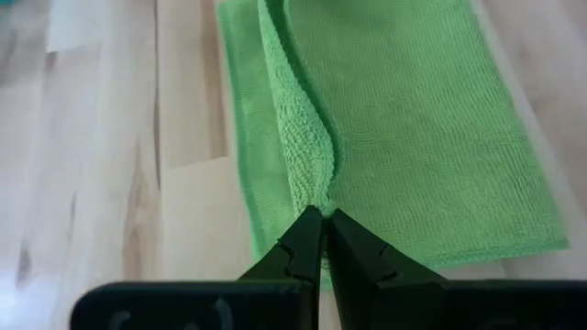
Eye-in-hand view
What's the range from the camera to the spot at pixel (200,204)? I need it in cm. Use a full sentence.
The distance from the camera to the spot at pixel (200,204) is 17.2 centimeters.
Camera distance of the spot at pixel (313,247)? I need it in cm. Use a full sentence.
The z-distance from the camera to the spot at pixel (313,247) is 7.3 centimeters.
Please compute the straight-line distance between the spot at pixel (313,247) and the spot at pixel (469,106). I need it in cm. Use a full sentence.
Measured point to point, the spot at pixel (313,247) and the spot at pixel (469,106) are 14.4 centimeters apart.
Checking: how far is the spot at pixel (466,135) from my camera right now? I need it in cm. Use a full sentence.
From the lens, the spot at pixel (466,135) is about 16.3 centimeters away.
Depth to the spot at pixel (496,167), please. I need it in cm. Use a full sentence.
The scene depth at the spot at pixel (496,167) is 15.6 centimeters.
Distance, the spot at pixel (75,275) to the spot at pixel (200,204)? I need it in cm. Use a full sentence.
Taking depth into account, the spot at pixel (75,275) and the spot at pixel (200,204) are 8.0 centimeters apart.
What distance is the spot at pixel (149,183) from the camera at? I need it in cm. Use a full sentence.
From where the picture was taken, the spot at pixel (149,183) is about 17.9 centimeters away.
